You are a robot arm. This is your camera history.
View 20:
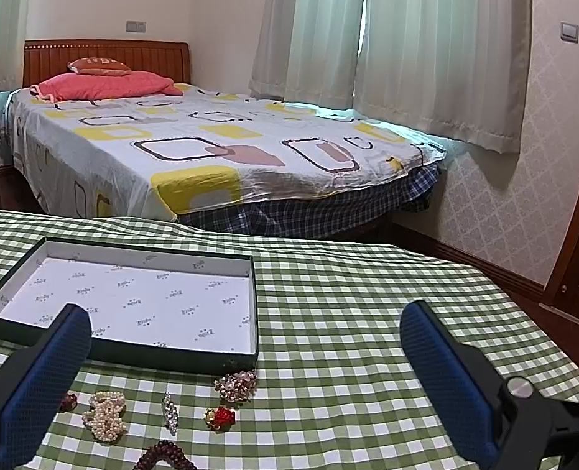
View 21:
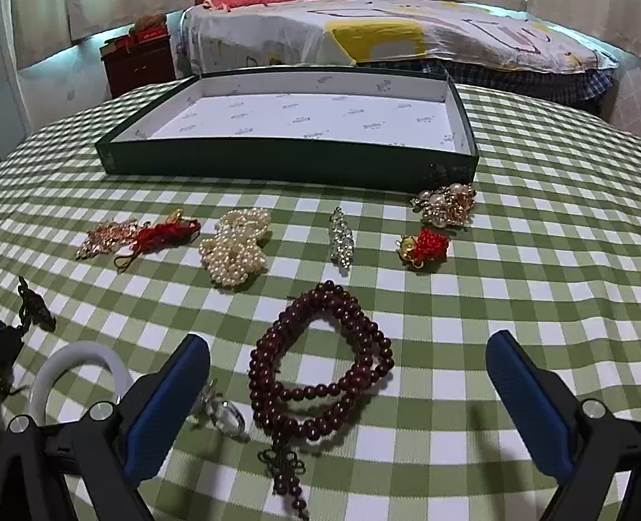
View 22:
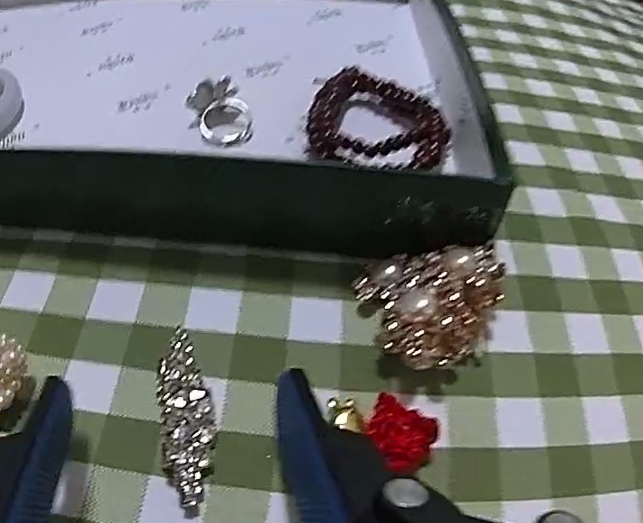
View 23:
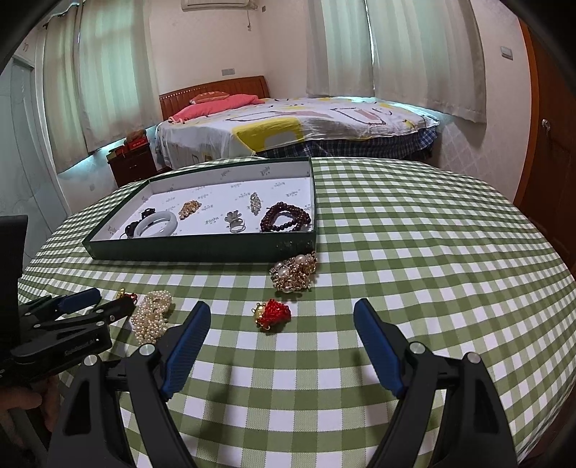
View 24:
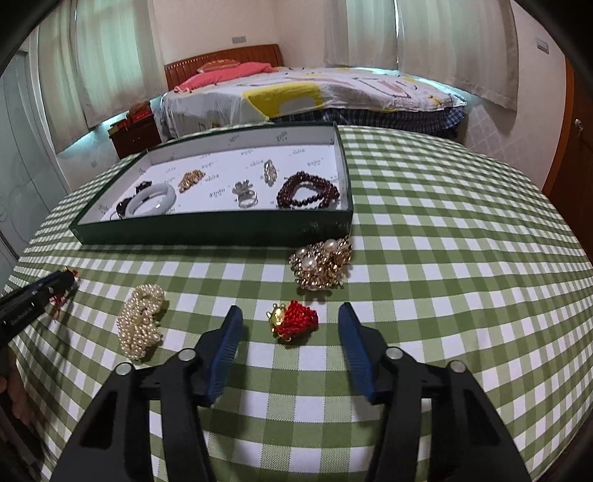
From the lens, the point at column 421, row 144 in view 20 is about 68 in away.
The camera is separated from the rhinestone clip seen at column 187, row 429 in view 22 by 5 in.
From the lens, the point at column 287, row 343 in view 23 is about 6 in away.
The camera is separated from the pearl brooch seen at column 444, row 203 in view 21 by 8 in.
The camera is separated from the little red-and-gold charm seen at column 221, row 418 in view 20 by 12 in.
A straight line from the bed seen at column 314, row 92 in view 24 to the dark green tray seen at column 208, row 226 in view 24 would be 21 in long.
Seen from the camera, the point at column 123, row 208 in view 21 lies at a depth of 10 in.
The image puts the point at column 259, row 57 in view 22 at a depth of 10 in.
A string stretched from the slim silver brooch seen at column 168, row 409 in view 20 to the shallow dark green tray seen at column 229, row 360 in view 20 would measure 3 in.
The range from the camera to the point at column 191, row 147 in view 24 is 12 in.
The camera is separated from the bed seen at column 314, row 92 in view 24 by 19 in.
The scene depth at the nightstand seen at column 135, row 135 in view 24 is 59 in.
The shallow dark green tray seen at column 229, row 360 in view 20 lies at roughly 14 in from the camera.
